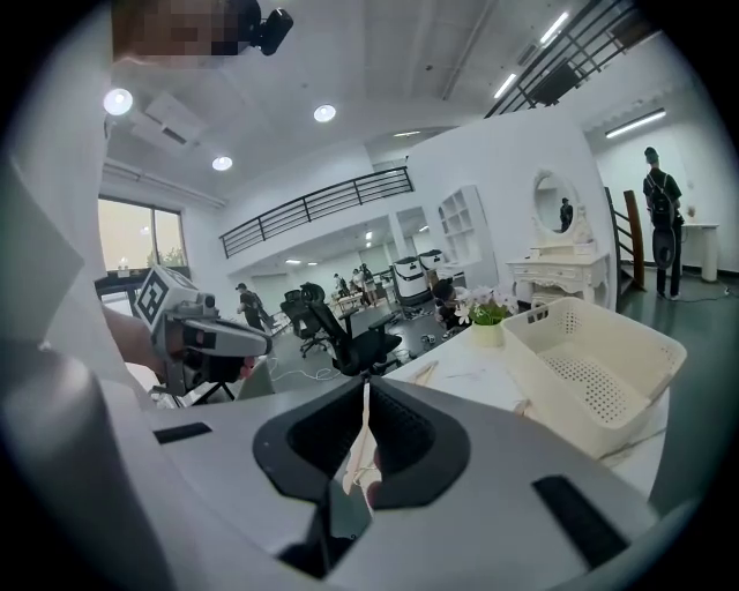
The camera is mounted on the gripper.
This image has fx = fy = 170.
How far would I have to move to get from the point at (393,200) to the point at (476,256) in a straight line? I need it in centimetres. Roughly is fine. around 298 centimetres
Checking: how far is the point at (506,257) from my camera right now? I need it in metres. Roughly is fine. around 2.09 metres
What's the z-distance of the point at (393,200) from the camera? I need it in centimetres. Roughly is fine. around 449 centimetres
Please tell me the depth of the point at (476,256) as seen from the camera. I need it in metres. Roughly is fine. around 2.56 metres
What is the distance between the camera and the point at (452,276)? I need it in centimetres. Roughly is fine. around 248 centimetres
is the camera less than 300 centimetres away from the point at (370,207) no
